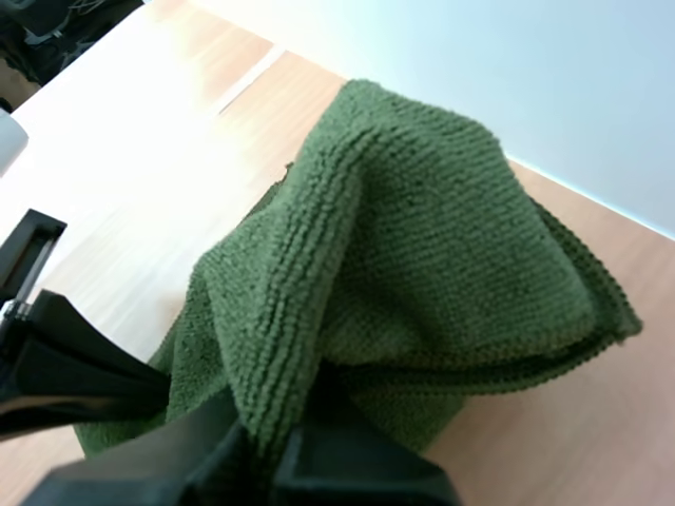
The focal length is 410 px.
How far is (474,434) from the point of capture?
17.2cm

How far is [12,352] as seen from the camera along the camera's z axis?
0.16m

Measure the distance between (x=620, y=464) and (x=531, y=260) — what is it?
121mm

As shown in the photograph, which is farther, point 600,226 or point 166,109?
point 166,109

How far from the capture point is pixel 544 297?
0.09 metres

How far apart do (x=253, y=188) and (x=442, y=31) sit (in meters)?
0.14

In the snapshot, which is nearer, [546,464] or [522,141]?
[546,464]

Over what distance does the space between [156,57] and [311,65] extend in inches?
6.69

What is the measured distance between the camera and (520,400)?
172 millimetres

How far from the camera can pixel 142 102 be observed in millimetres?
353

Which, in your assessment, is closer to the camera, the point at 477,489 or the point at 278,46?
the point at 477,489

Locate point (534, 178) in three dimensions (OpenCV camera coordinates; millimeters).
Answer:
(102, -42, 217)

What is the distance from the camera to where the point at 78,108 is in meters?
0.38

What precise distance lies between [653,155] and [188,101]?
0.32m

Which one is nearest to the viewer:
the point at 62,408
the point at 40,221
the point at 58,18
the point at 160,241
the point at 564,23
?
the point at 564,23

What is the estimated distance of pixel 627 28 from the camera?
13.5 centimetres

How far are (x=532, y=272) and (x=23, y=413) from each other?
20.2cm

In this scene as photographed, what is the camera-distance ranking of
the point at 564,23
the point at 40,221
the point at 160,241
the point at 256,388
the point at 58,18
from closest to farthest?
the point at 256,388 < the point at 564,23 < the point at 40,221 < the point at 160,241 < the point at 58,18

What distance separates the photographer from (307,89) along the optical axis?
29.9 centimetres

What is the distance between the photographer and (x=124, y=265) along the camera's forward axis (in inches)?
10.87

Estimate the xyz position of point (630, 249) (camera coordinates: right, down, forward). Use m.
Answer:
(0.133, -0.004, 0.187)

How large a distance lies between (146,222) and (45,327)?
13.0 centimetres

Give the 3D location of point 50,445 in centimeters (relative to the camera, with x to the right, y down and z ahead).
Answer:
(-16.7, 10.8, 23.1)
